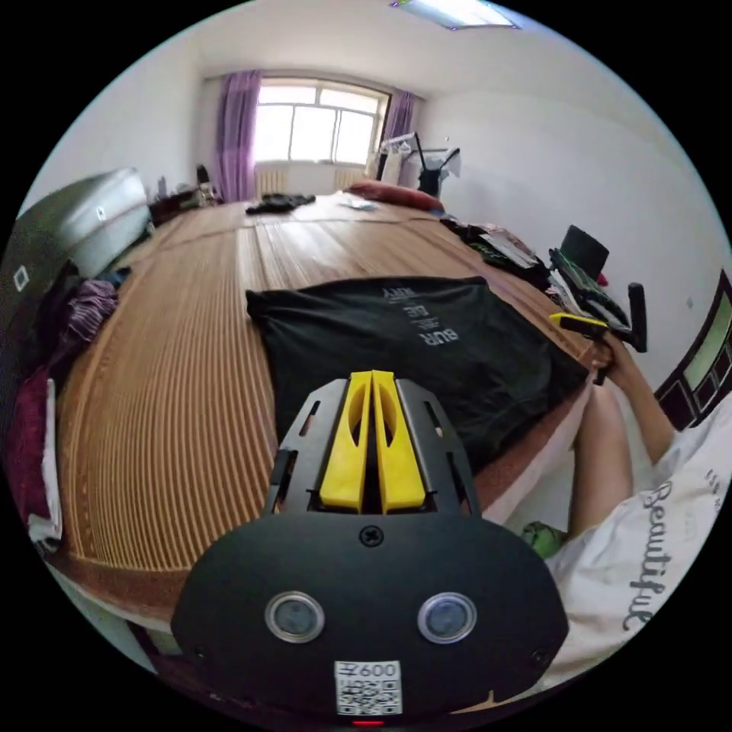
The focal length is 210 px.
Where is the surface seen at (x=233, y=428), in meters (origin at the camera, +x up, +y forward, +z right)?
(-0.106, 0.359, -0.267)

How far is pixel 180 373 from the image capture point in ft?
1.328

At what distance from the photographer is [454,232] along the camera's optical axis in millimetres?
1374

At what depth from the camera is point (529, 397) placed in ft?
1.607

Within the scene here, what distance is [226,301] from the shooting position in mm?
583

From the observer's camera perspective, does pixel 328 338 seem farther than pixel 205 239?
No

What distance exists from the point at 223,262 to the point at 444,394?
1.013 metres

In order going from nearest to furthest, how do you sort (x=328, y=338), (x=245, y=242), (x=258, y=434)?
(x=258, y=434)
(x=328, y=338)
(x=245, y=242)

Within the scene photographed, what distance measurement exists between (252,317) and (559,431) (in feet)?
3.058

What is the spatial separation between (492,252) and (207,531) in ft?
5.665

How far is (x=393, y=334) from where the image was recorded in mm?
556

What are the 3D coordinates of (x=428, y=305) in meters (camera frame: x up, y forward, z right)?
(0.226, 0.677, 0.189)

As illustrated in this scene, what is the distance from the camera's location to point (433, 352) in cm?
53.6

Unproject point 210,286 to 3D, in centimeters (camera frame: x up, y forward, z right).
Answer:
(32.3, 62.7, -59.4)

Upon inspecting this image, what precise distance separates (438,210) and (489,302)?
1.922 metres

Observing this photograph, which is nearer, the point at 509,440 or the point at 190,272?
the point at 509,440

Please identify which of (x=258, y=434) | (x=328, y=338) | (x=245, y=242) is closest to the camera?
(x=258, y=434)

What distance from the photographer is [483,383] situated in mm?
498

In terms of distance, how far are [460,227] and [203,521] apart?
6.652 ft

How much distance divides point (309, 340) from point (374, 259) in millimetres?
580

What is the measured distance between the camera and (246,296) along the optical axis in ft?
1.815

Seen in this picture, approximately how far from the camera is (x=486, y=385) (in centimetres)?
49.4
